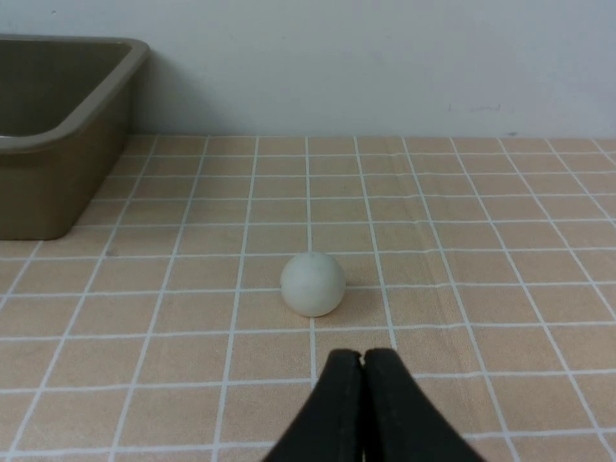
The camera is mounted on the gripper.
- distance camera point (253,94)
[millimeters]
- about 561mm
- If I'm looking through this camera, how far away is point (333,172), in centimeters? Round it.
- about 52cm
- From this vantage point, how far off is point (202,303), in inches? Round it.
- about 15in
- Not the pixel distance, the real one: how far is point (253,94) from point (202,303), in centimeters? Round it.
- about 26cm
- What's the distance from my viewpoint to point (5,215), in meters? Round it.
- about 0.41m
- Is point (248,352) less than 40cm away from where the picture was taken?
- yep
